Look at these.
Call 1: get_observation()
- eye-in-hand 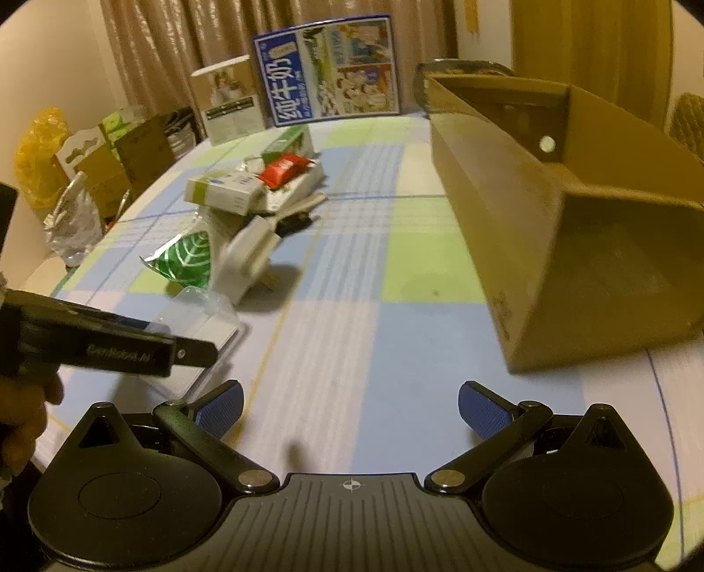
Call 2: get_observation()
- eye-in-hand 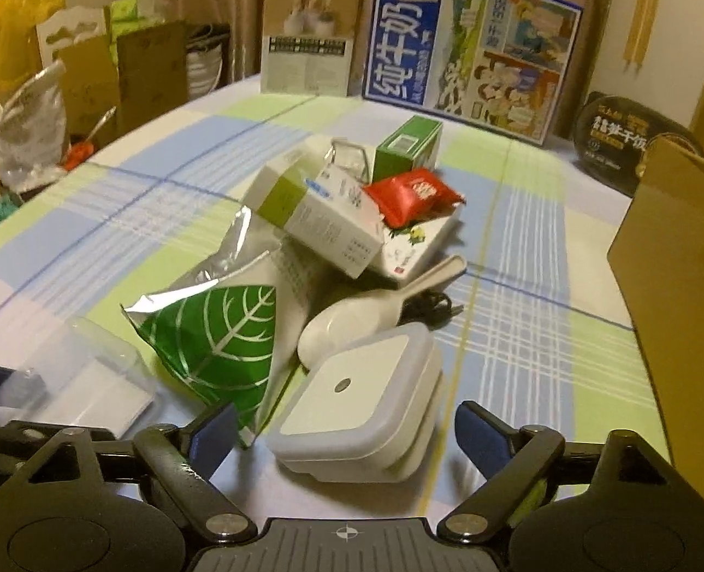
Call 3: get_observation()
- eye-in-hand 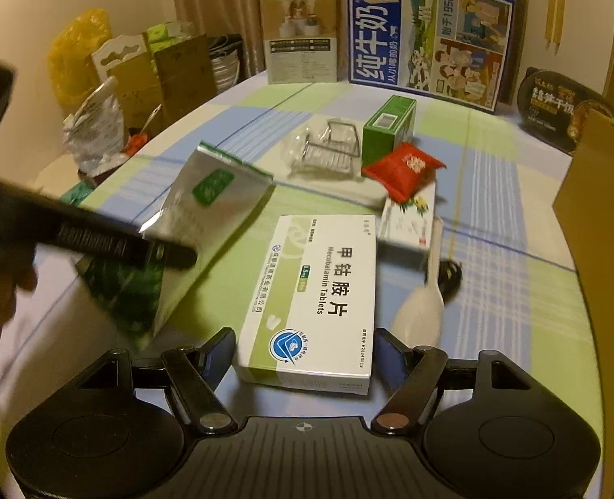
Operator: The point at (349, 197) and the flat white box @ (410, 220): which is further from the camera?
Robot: point at (349, 197)
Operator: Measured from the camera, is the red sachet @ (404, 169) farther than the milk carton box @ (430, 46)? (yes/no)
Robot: no
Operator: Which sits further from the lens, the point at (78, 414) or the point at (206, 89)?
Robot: point at (206, 89)
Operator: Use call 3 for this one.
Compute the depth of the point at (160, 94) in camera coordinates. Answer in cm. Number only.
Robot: 87
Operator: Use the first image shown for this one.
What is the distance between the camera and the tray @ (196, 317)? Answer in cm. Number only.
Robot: 26
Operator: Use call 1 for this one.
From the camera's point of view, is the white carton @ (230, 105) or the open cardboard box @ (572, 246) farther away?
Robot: white carton
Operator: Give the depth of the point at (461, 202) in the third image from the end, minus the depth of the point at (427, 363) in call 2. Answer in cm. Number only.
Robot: 14
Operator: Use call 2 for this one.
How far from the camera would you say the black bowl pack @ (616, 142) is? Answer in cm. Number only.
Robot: 43
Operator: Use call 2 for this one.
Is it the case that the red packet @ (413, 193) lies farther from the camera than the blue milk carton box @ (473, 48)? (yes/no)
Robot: no
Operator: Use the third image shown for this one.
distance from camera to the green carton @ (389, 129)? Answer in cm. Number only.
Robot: 25
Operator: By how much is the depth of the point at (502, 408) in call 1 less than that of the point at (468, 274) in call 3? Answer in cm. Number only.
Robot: 11
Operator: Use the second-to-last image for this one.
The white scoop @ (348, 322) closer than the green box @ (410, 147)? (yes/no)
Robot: yes
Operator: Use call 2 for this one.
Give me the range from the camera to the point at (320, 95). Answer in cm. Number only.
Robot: 56
